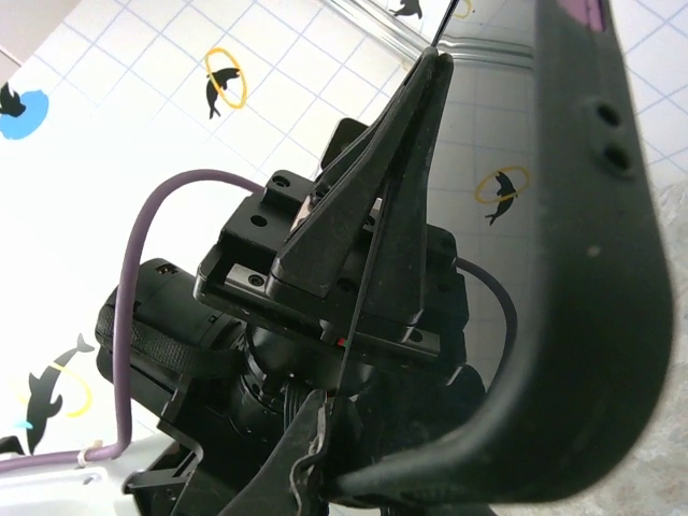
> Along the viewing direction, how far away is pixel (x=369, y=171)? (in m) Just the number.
0.125
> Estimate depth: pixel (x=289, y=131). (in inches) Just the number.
27.6
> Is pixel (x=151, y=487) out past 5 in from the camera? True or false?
true
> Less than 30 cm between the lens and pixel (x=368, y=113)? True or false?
false
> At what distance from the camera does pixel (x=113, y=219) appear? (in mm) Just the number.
673
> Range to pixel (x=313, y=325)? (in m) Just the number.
0.151
